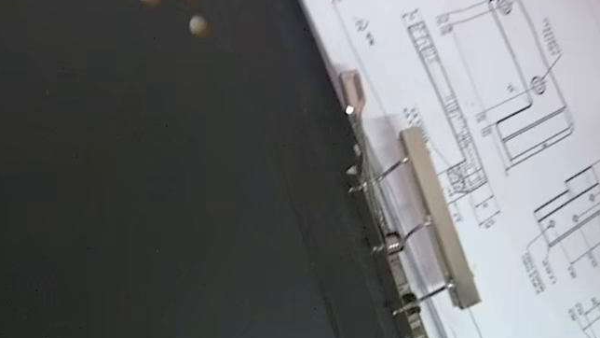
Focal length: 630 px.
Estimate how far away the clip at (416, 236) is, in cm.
25.0
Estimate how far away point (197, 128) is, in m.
0.231
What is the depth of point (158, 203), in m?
0.219
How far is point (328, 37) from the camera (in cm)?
25.9
